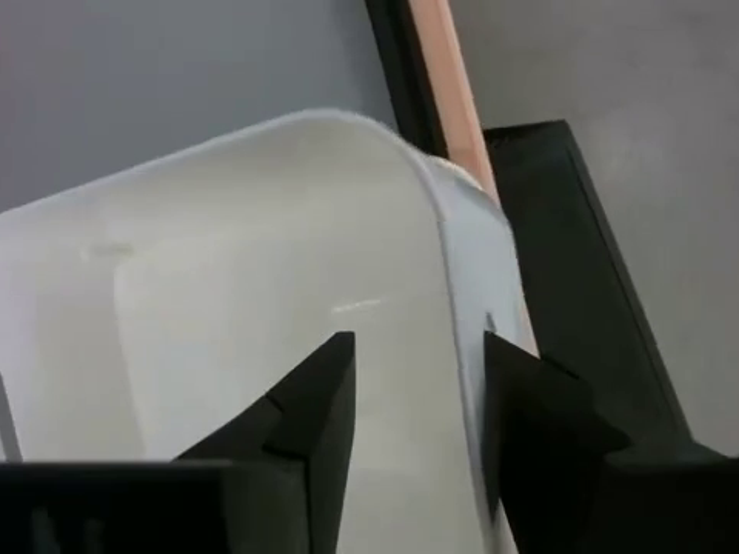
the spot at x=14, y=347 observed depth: 20.6 centimetres
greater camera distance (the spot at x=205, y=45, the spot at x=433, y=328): the spot at x=205, y=45
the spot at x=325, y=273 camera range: 18.6 centimetres
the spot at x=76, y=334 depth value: 20.8 centimetres
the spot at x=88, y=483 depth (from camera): 3.5 centimetres
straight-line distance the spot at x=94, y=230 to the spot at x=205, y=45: 12.8 centimetres
